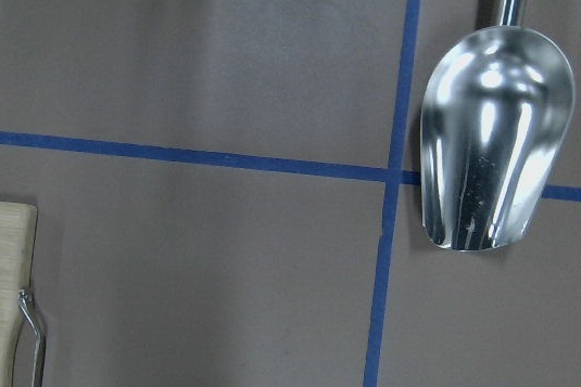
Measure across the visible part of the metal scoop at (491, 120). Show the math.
Actual span: about 14.9 cm
Edges: (442, 246), (528, 29)
Span in the image = sqrt((528 - 442)^2 + (246 - 29)^2) = 233 px
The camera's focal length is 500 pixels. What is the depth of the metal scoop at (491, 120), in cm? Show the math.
Distance from the camera = focal length * actual span / span in the image = 500 * 14.9 / 233 = 32.0 cm
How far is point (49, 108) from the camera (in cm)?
38.1
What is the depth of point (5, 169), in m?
0.382
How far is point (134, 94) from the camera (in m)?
0.379
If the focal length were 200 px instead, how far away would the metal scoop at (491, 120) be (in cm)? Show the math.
Distance from the camera = focal length * actual span / span in the image = 200 * 14.9 / 233 = 12.8 cm
